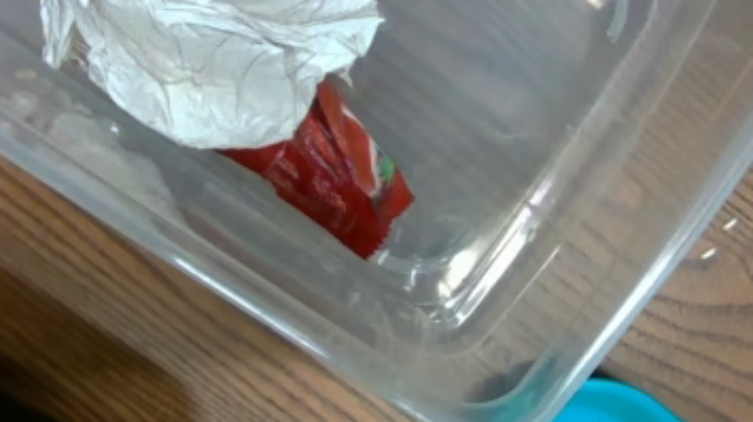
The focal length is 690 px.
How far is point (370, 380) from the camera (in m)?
0.17
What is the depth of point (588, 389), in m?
0.27
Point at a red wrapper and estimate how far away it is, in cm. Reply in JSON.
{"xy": [331, 172], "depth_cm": 22.7}
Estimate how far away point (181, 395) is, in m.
0.26
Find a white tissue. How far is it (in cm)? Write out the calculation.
Position in the image: (217, 43)
Endpoints: (43, 25), (362, 54)
Apparent size = sqrt((362 - 43)^2 + (54 - 25)^2) = 320 px
Actual size: about 9.4 cm
Depth = focal length * actual size / apparent size = 690 * 9.4 / 320 = 20.3 cm
